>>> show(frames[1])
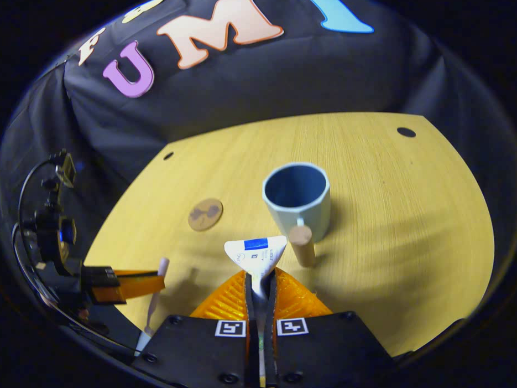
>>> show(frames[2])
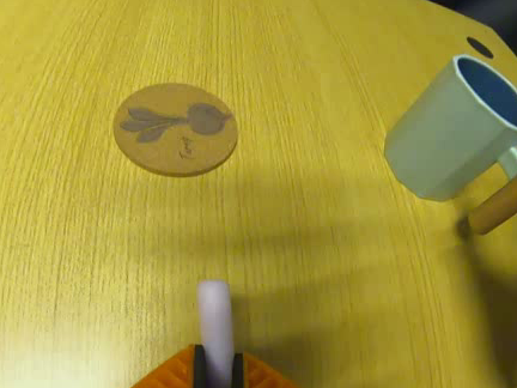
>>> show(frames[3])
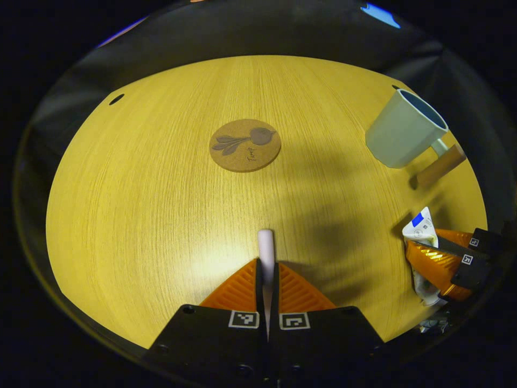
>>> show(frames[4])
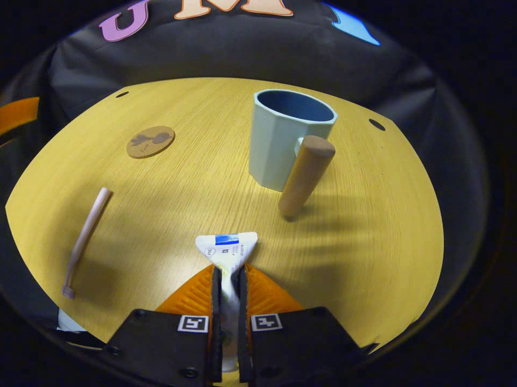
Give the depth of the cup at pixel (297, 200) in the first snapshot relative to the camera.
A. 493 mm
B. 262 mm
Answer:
B
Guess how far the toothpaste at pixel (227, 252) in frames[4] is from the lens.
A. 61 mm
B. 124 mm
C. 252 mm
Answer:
B
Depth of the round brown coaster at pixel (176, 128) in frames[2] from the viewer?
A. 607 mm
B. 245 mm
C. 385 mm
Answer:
B
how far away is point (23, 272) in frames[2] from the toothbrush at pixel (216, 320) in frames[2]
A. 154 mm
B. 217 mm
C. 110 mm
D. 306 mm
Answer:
C
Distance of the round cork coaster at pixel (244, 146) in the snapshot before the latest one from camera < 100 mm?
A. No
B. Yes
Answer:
A
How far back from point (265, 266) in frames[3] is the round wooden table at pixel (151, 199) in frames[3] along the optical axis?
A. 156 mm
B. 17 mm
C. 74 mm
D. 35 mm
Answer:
D
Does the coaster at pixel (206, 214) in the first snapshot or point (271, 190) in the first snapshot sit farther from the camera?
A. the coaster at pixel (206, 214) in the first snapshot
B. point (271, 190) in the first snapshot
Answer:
A
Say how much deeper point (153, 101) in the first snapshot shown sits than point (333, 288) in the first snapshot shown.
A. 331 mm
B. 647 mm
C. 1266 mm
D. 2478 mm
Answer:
A
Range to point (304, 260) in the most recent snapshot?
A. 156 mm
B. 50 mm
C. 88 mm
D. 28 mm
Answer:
A
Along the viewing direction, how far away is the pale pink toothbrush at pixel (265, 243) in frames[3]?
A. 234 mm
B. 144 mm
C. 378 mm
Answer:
B
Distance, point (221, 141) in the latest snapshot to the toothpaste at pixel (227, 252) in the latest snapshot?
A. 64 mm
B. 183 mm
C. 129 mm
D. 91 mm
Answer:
B
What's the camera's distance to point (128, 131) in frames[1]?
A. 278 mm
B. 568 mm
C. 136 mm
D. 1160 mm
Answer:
B
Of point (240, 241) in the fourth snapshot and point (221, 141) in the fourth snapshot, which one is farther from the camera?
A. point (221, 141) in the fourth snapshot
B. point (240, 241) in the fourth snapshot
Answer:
A
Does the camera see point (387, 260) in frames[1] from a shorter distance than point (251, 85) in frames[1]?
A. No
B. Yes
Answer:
B
